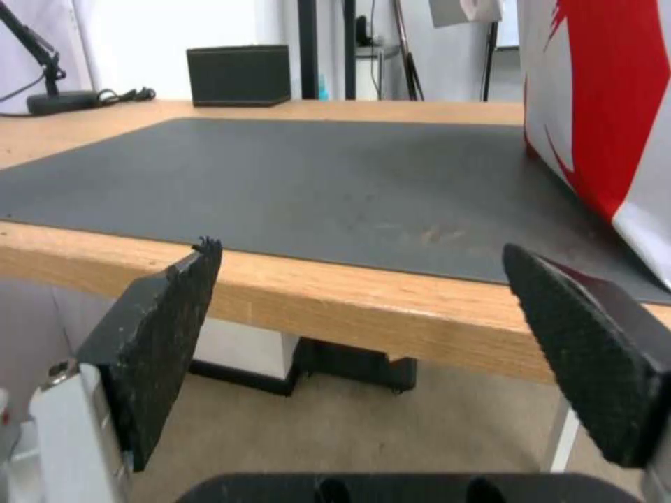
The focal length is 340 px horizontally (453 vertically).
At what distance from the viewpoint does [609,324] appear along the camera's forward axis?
0.251ft

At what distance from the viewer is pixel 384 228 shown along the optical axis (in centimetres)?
25.3

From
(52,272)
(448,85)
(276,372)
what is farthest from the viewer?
(448,85)

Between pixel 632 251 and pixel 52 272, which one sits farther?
pixel 52 272

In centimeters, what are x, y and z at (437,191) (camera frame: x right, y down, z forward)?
(9.2, -4.0, 30.8)

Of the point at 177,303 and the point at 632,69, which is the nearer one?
the point at 177,303

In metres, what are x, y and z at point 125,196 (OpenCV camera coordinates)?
(-0.201, -0.038, 0.322)

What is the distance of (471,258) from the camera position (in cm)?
21.5

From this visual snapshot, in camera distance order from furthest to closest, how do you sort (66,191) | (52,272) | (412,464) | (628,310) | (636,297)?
(412,464) > (66,191) > (52,272) > (636,297) > (628,310)

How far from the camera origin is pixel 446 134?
48.2 centimetres

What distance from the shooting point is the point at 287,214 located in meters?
0.281

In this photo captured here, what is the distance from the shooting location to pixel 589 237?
23.0cm

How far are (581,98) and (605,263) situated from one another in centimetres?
8.2

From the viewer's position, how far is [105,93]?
3.266 feet

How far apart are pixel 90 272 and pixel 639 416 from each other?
29.4 centimetres

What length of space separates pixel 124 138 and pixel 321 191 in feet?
1.307

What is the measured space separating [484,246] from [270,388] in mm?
1097

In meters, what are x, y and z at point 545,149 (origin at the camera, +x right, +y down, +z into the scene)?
(0.185, -0.067, 0.298)

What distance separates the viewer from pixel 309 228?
0.840ft

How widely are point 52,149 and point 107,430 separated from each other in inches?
23.30

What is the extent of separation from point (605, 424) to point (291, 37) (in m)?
1.079

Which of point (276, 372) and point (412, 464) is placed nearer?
point (412, 464)

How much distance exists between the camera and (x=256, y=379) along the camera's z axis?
1217 millimetres
